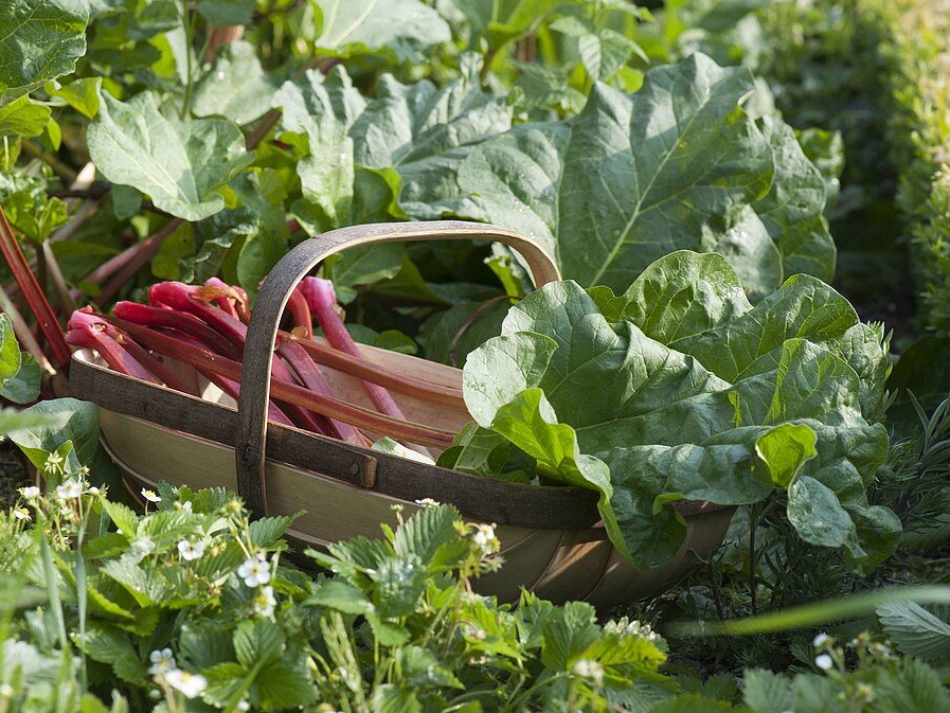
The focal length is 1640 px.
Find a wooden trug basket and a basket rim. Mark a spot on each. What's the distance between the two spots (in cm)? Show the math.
Wooden trug basket: at (355, 473), depth ≈ 119.7 cm
Basket rim: at (348, 457), depth ≈ 119.8 cm
Gap in the image plane ≈ 1.3 cm
Depth gap = 119.8 − 119.7 = 0.1 cm
Straight-line distance = √(gap in the image plane² + depth gap²) = √(1.3² + 0.1²) = 1.3 cm
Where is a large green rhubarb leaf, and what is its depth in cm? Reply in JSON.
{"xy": [693, 402], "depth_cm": 122.4}
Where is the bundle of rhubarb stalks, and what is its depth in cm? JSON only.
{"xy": [293, 357], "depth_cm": 136.2}
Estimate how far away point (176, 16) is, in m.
1.678
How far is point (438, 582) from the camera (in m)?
1.091
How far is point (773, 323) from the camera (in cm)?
128.0
